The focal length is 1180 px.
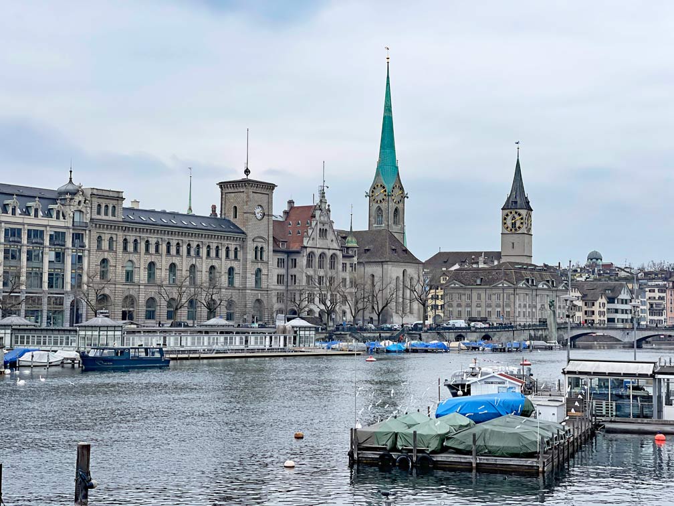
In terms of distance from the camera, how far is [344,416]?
252 ft

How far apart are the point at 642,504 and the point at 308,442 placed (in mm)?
21419

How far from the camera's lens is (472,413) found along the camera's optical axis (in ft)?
206

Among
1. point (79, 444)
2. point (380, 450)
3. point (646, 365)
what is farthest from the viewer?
point (646, 365)

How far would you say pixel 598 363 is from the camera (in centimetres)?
7156

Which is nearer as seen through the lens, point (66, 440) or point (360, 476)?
point (360, 476)

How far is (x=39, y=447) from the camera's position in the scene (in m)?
61.2

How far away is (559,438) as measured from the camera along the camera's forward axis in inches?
2232

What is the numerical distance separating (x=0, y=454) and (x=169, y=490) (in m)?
13.0

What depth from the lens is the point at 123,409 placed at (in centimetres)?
7925

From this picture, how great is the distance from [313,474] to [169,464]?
7.53 m

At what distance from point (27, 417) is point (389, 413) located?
76.3ft

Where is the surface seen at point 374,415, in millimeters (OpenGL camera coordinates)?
(2459, -10552, -76625)

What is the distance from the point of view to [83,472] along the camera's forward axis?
47250 millimetres

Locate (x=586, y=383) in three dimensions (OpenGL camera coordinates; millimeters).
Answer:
(14861, -7759, -70250)

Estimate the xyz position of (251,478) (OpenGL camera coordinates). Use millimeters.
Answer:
(-3879, -10188, -53156)

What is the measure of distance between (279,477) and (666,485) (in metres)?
17.3

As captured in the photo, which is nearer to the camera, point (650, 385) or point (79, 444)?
point (79, 444)

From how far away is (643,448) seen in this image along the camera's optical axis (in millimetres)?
61000

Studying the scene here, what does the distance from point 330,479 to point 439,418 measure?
7314 millimetres

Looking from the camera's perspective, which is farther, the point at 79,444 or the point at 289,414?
the point at 289,414

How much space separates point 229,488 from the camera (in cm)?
5081

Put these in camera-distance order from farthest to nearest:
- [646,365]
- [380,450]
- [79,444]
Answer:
[646,365] → [380,450] → [79,444]
